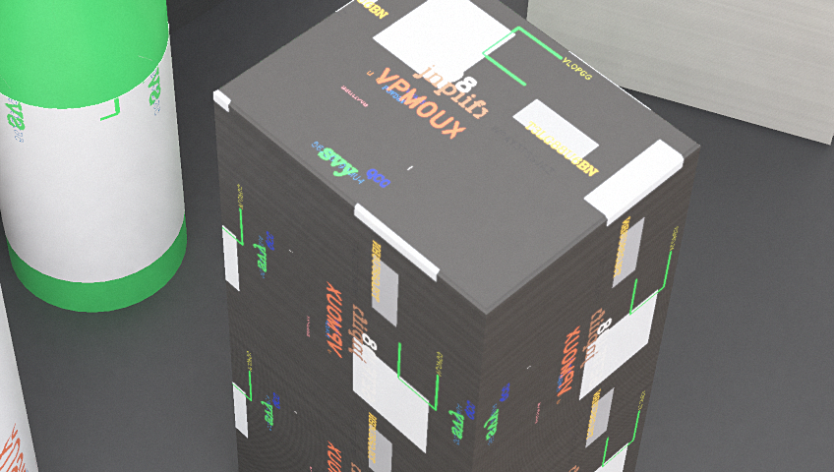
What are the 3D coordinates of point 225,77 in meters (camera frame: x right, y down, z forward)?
(-0.065, -0.054, 0.711)

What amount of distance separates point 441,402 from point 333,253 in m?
0.04

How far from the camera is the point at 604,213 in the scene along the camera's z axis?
453mm

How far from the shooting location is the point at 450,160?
461 millimetres

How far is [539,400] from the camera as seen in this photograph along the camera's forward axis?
487mm

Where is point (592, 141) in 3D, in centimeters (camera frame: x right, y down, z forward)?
(3.9, -2.1, 46.6)

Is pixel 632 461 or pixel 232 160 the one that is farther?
pixel 632 461

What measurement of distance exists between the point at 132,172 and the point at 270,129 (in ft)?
0.48

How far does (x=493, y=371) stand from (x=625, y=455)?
112 millimetres

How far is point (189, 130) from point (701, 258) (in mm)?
174

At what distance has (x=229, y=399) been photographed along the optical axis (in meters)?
0.63

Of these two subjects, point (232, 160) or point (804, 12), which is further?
point (804, 12)

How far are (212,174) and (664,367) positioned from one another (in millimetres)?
160

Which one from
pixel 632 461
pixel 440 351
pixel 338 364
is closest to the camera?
pixel 440 351

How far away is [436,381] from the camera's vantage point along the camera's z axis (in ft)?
1.54

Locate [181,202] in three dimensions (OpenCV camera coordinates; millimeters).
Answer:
(-72, -10, 644)

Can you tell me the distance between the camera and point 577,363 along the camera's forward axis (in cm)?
49.1

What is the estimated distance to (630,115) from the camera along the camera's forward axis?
1.546 ft

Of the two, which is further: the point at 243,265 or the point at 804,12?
the point at 804,12

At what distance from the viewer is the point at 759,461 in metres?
0.62

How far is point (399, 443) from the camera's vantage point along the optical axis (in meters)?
0.50

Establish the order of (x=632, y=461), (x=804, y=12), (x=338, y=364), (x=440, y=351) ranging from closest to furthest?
(x=440, y=351) < (x=338, y=364) < (x=632, y=461) < (x=804, y=12)
